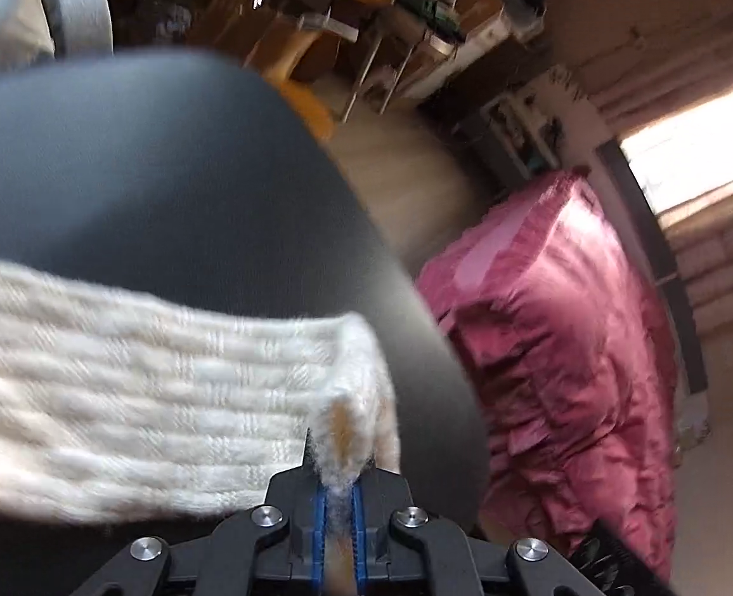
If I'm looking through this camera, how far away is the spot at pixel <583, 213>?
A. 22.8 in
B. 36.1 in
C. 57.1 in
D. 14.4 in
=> C
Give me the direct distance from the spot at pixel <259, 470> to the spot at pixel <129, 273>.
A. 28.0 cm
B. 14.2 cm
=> B
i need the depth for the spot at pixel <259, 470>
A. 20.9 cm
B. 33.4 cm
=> A
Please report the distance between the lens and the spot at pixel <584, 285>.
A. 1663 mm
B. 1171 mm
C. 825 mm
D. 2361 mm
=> C
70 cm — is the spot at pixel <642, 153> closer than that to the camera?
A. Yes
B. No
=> B
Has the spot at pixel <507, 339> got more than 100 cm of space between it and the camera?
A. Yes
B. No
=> B
